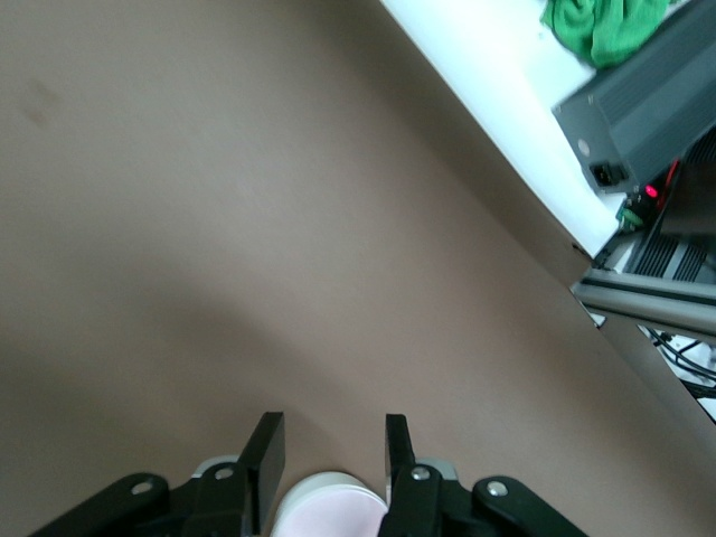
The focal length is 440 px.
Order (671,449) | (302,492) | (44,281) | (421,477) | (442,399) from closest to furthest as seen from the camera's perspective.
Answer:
(421,477) < (44,281) < (302,492) < (442,399) < (671,449)

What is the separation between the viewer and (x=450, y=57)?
1.417 feet

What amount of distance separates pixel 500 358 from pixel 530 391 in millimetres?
59

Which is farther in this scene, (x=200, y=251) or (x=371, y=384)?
(x=371, y=384)

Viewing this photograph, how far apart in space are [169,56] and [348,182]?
0.186 meters

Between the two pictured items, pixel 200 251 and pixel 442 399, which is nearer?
pixel 200 251

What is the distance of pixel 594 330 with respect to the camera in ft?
1.688

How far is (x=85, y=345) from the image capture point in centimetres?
36.9

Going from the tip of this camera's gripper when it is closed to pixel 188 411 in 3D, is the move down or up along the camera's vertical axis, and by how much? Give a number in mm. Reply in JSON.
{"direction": "down", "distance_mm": 65}

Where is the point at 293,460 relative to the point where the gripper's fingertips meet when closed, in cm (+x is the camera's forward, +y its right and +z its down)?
(26.6, -5.7, 12.4)

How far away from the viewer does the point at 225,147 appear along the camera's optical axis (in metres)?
0.383

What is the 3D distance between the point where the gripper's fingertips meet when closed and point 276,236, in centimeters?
26.7

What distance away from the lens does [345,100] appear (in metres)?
0.407

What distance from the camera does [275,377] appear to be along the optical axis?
0.417 meters

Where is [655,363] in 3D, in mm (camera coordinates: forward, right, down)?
(543, 371, 113)

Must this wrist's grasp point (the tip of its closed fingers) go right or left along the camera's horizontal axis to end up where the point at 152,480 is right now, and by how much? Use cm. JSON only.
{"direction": "left", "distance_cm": 4.3}

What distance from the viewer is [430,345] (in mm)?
458

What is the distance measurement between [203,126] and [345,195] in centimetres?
13.9

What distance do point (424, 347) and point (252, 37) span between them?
1.107ft

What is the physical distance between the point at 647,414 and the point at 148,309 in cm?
59.8

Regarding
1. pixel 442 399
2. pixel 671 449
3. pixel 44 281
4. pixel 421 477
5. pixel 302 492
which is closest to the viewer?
pixel 421 477

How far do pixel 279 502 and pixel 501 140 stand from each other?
0.438 m

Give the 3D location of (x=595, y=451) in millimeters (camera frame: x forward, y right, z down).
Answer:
(534, 291, 221)

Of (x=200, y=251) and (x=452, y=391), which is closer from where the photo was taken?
(x=200, y=251)

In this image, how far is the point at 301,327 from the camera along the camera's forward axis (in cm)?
41.9

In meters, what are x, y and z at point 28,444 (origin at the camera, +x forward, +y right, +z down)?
(0.365, -0.282, 0.145)

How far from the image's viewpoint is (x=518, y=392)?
49.4cm
